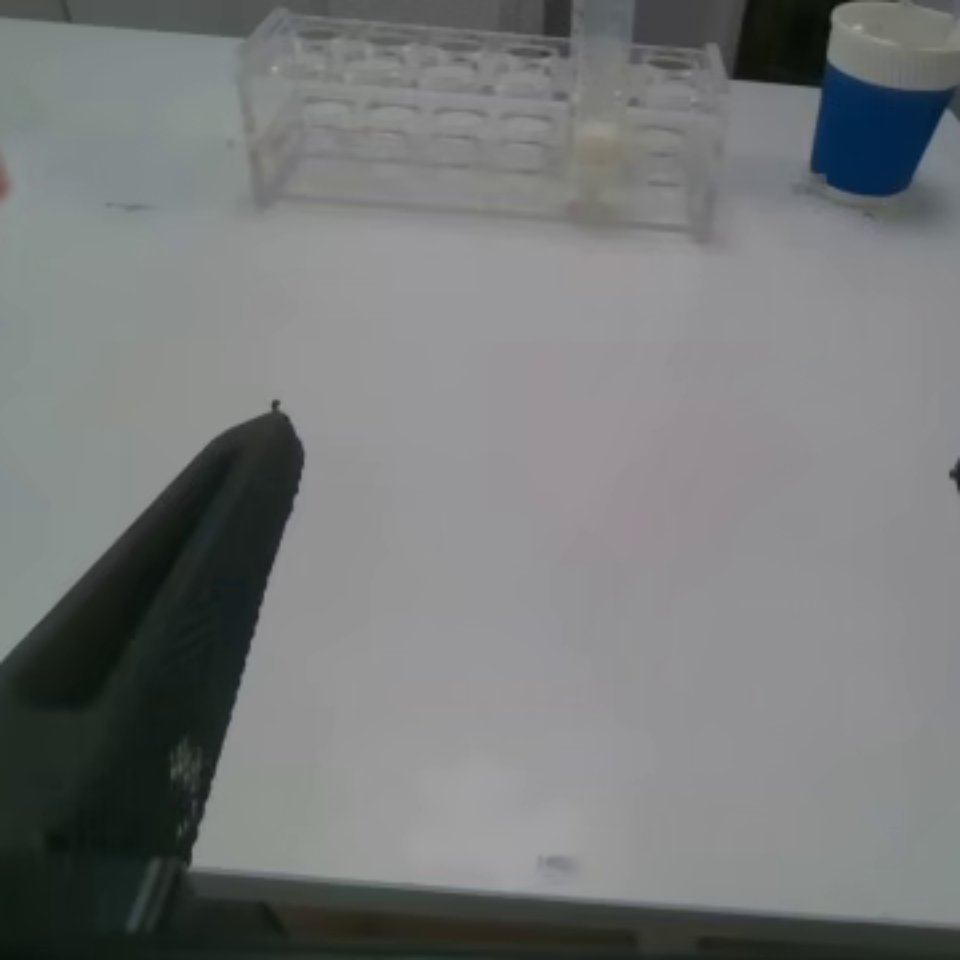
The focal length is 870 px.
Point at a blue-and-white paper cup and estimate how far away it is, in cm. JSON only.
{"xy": [897, 49], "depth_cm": 42.8}
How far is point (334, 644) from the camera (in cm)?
26.2
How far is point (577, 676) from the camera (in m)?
0.260
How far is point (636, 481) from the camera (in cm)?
31.9
